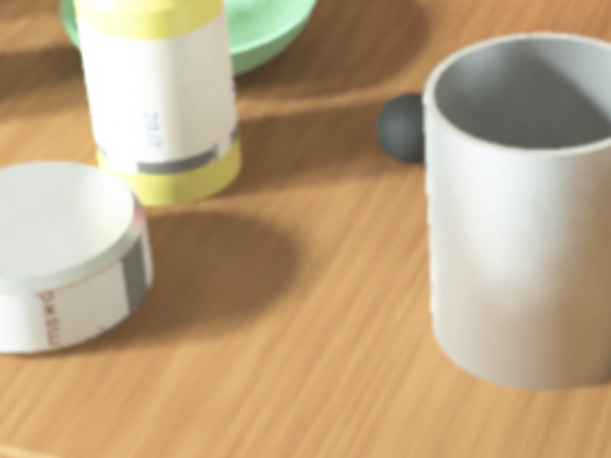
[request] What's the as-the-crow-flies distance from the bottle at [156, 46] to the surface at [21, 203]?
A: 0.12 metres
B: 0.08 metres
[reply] B
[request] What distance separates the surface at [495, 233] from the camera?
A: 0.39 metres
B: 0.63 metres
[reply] B
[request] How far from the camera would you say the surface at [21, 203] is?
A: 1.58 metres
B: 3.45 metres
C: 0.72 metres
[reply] C
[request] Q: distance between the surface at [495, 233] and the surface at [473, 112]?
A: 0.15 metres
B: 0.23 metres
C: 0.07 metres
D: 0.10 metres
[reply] C
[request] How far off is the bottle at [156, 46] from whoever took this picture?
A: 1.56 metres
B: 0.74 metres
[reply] B
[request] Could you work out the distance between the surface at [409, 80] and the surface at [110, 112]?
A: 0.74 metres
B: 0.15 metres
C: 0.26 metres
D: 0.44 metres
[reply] B
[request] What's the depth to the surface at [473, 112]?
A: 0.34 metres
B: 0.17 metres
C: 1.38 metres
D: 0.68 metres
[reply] D
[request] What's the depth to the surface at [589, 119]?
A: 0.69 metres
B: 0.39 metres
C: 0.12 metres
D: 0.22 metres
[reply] A
